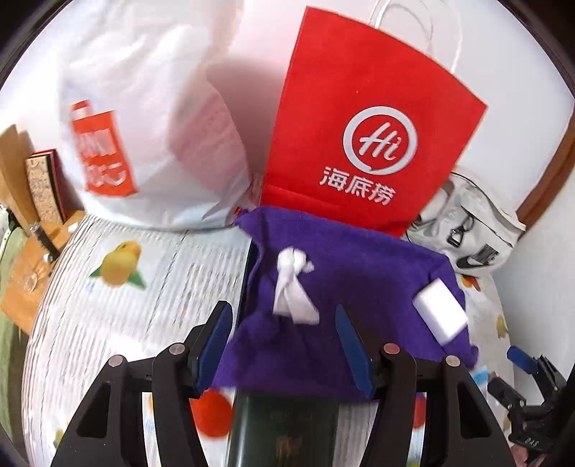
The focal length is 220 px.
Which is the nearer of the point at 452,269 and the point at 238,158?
the point at 238,158

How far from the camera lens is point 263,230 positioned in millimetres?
256

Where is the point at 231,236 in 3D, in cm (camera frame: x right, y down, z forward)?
(-6.7, -1.6, 27.7)

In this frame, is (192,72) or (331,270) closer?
(192,72)

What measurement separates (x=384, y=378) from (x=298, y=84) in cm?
22.9

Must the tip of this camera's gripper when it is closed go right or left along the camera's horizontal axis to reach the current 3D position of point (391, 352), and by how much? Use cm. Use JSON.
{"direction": "right", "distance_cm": 4.1}

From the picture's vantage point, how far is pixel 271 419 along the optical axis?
0.119 meters

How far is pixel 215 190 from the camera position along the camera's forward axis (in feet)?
0.741

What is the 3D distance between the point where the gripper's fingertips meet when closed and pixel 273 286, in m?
0.107

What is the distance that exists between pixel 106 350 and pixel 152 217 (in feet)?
0.516

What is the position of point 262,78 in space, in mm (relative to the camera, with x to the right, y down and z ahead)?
(-31, -240, 242)

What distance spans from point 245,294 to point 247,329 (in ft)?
0.118

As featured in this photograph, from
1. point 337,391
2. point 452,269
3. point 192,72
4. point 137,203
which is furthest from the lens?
point 452,269

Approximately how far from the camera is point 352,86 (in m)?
0.159

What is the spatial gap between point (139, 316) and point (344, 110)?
0.976ft

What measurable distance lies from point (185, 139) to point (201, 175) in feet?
0.157

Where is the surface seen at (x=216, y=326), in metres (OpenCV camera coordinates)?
(-0.029, 0.034, 0.090)

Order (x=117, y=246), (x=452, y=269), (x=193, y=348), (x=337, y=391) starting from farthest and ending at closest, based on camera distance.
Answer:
(x=452, y=269)
(x=117, y=246)
(x=337, y=391)
(x=193, y=348)

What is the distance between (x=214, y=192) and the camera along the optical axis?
0.227 m

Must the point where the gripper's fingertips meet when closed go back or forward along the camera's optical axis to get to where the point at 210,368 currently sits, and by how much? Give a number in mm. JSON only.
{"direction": "back", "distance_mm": 55}

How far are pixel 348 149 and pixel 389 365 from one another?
0.215 m

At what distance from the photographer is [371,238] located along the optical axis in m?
0.292

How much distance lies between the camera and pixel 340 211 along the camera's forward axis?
286 mm

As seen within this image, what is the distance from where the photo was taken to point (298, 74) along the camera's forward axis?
0.521 feet

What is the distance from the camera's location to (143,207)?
0.637ft

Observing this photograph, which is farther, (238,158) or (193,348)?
(238,158)

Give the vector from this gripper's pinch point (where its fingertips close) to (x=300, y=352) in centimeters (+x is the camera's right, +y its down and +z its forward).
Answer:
(1.7, 6.8, 7.5)
